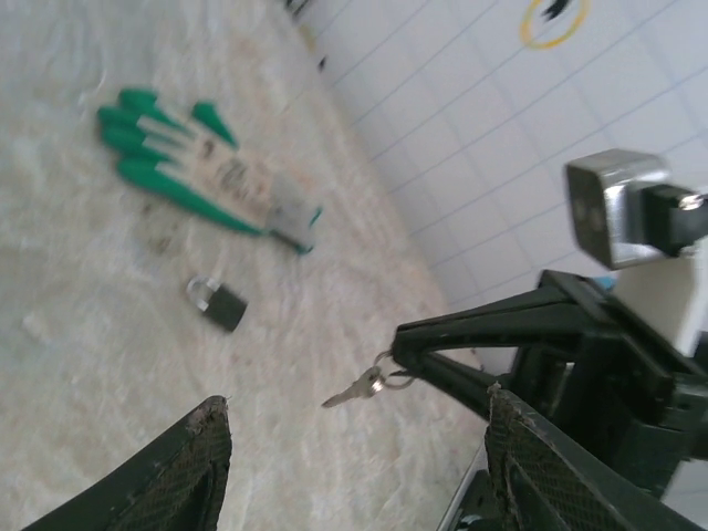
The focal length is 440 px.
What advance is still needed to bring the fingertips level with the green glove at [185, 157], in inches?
Around 11.9 inches to go.
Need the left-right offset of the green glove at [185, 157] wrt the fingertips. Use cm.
14.7 centimeters left.
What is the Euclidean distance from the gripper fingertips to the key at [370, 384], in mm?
Estimated at 117 millimeters.
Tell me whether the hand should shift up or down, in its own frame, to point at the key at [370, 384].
In gripper coordinates, the vertical direction toward the key at [370, 384] is down.
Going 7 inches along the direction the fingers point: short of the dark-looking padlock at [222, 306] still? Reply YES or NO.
YES
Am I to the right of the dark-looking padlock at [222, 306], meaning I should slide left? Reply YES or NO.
YES
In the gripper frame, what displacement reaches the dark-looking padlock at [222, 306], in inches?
You'd move 4.2 inches left, 4.6 inches down and 8.9 inches forward.
